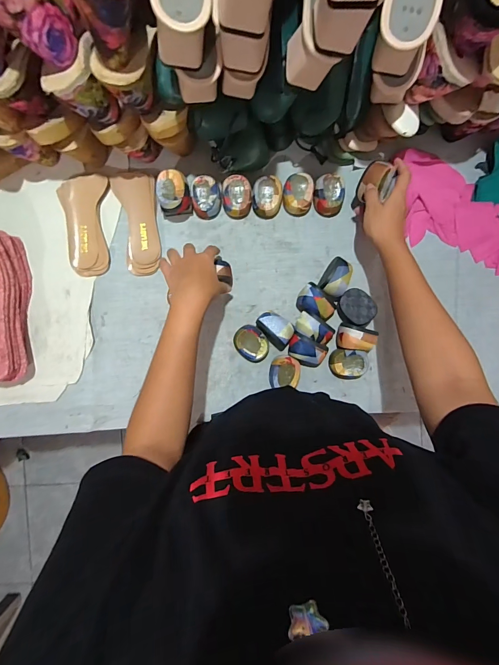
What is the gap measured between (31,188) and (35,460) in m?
1.174

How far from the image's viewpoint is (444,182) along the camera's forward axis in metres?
0.556

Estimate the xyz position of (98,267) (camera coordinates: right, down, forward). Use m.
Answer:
(-0.259, -0.112, 0.566)

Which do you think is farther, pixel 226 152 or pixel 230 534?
pixel 226 152

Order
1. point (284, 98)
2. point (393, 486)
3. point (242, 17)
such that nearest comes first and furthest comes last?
point (393, 486)
point (242, 17)
point (284, 98)

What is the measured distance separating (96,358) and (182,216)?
28.9 cm

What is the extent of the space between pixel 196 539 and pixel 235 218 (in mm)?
492

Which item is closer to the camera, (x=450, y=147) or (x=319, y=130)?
(x=319, y=130)

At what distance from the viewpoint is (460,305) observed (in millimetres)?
569

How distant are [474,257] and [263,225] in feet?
1.203

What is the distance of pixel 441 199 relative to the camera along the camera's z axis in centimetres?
55.7

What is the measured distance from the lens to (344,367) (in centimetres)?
54.1

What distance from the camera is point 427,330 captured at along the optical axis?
1.301 feet

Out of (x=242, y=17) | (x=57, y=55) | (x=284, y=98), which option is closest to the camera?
(x=242, y=17)

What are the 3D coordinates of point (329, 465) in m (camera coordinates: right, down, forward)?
(0.060, 0.100, 0.248)

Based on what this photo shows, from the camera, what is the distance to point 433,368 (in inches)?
14.75

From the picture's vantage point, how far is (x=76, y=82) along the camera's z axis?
0.379 meters

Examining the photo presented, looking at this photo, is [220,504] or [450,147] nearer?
[220,504]

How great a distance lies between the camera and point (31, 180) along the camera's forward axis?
1.859 ft

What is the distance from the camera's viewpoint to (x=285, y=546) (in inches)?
7.99

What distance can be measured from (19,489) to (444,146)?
1.737 meters

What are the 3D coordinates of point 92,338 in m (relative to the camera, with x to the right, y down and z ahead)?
(-0.272, 0.010, 0.569)

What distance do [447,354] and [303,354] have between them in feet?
0.676
